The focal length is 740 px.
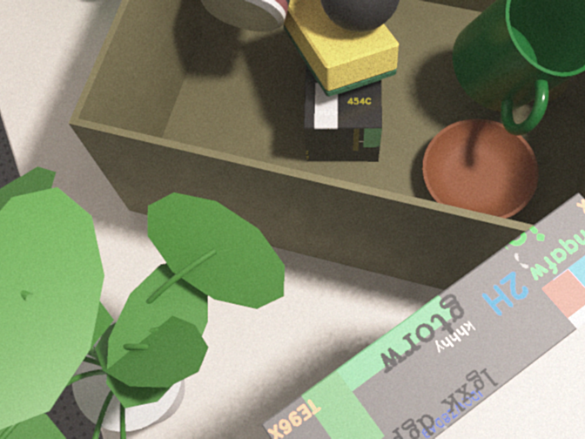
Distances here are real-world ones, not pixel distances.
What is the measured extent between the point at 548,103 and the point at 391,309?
0.837 ft

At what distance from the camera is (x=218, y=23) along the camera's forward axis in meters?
0.769

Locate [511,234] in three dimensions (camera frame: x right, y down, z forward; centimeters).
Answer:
(14.8, 1.0, 50.5)

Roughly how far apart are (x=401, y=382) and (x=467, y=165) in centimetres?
37.4

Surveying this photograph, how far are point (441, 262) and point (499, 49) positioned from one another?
0.176 meters

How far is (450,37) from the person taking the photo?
74.7cm

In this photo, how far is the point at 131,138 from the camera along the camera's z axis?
0.536m

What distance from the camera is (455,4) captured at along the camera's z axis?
75.6 centimetres

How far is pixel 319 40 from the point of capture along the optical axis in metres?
0.624

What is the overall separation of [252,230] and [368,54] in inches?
8.77

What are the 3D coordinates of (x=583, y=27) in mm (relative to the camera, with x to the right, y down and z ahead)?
(242, -160, 621)

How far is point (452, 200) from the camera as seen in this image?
0.675 meters

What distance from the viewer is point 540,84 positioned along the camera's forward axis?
59.3 cm

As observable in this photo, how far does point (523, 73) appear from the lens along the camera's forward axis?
59.4cm

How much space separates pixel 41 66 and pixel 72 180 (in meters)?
0.138

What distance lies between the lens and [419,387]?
35.5cm

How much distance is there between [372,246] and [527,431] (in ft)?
0.646

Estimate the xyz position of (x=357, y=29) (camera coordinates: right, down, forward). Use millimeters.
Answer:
(52, -154, 603)
